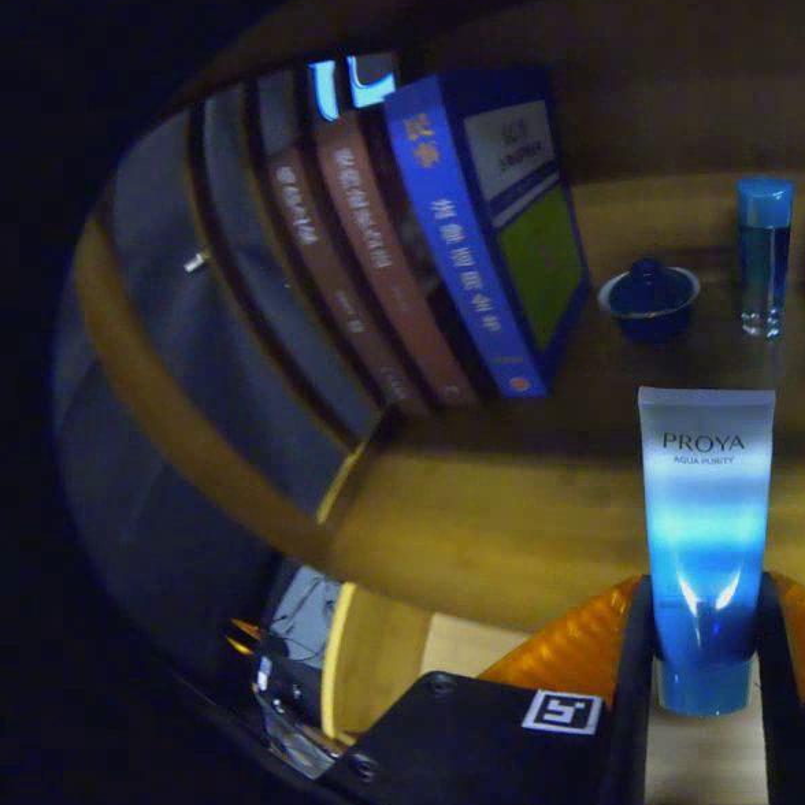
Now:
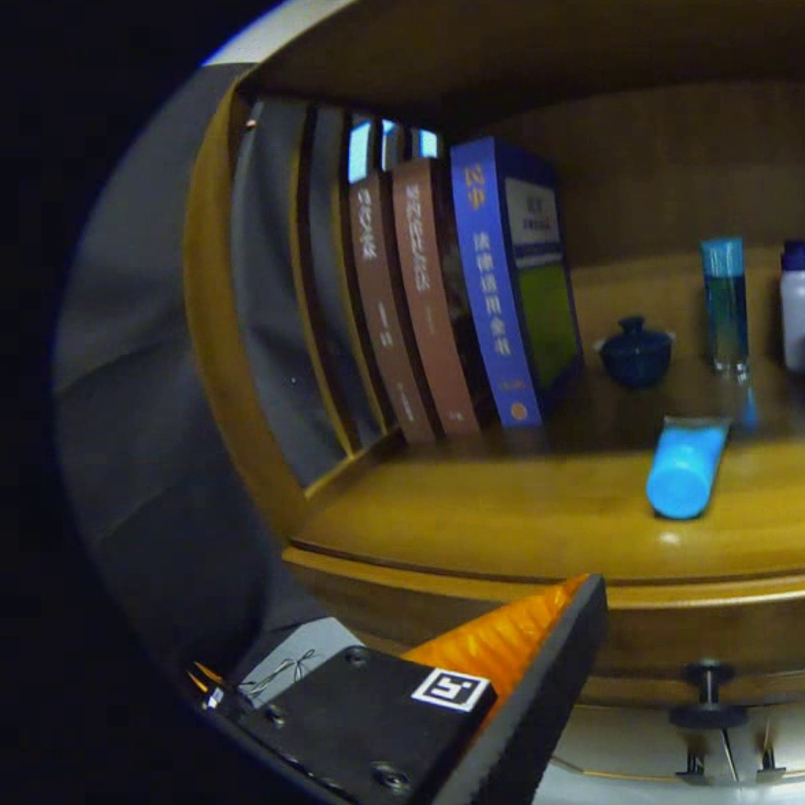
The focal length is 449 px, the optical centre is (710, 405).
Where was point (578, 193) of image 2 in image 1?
[578, 99]
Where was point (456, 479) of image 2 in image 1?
[463, 488]
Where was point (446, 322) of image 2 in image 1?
[419, 298]
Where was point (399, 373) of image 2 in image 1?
[379, 358]
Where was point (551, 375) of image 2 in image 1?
[551, 325]
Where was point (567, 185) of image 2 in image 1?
[563, 90]
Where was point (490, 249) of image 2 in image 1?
[456, 216]
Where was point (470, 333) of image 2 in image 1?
[449, 306]
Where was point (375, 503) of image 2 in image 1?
[387, 517]
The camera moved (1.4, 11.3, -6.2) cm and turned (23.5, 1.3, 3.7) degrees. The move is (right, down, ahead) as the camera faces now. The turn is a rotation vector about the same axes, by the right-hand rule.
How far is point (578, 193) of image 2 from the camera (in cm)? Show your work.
In image 1: (578, 99)
Lens distortion: too large to triangulate
Depth: about 42.8 cm
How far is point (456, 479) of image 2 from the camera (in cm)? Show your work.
In image 1: (463, 488)
Lens distortion: too large to triangulate
Depth: about 27.3 cm
